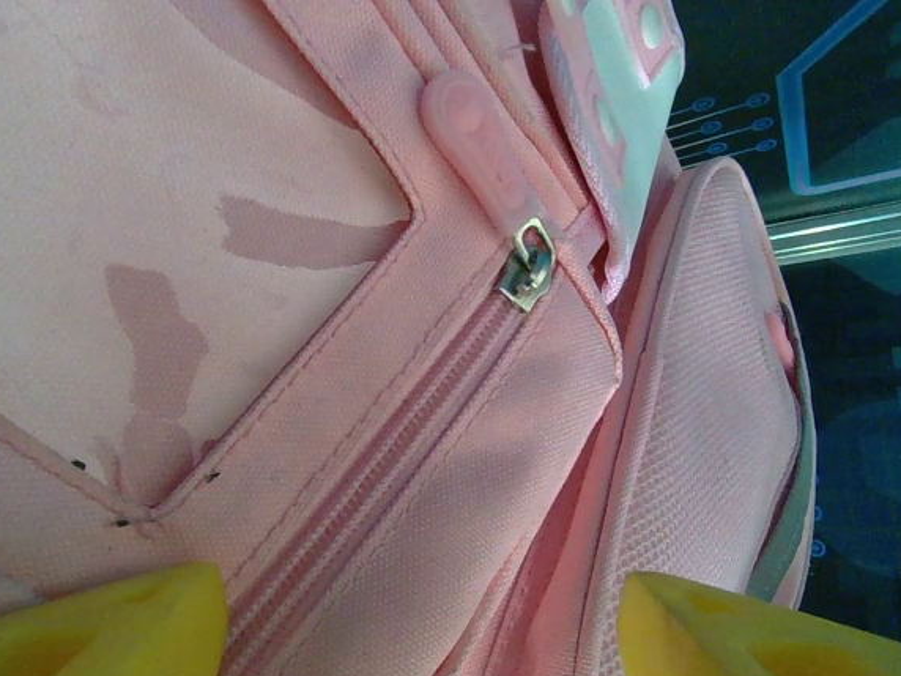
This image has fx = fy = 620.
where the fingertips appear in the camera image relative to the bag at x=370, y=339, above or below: below
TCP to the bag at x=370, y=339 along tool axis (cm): 2.6
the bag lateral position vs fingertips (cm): left: 0.8
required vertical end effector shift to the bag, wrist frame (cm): up: 3.2
